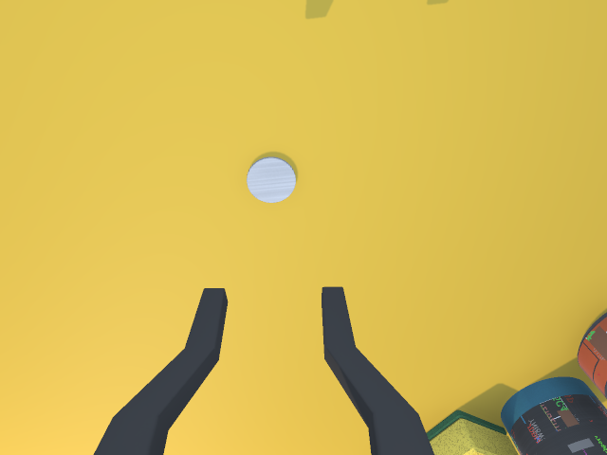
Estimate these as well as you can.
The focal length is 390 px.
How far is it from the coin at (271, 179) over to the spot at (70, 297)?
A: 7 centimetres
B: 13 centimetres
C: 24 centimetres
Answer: B: 13 centimetres
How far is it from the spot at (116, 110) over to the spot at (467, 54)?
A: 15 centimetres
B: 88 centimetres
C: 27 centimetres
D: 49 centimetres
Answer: A: 15 centimetres
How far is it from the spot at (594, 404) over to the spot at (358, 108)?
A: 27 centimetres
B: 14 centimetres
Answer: A: 27 centimetres
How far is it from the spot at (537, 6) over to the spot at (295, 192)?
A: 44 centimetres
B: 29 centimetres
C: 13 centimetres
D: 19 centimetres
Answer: C: 13 centimetres
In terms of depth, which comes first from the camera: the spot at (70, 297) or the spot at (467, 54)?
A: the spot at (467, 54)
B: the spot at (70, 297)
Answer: A: the spot at (467, 54)
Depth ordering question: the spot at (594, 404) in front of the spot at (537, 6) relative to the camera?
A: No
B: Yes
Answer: A: No
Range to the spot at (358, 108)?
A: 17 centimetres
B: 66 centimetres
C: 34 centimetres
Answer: A: 17 centimetres
